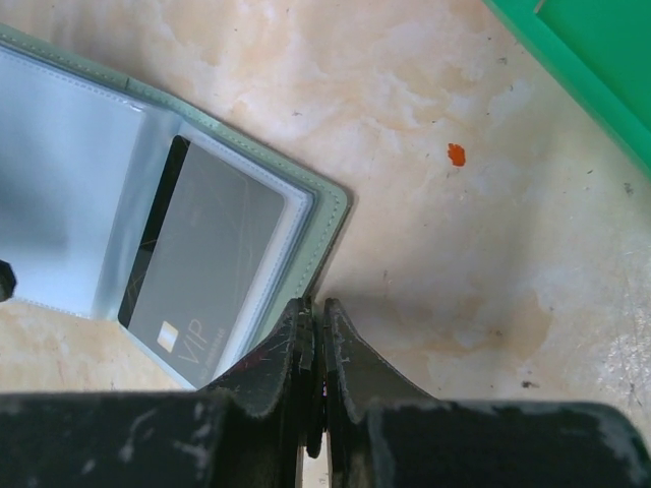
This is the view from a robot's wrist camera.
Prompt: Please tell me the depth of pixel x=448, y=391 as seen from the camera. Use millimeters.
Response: About 140 mm.

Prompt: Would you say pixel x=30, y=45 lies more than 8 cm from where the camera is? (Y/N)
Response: Y.

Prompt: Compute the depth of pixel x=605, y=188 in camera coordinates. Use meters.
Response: About 0.115 m.

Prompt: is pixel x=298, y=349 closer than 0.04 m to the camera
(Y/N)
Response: N.

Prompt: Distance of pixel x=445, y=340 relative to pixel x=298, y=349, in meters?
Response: About 0.060 m.

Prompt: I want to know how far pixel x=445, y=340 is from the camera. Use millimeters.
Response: About 138 mm.

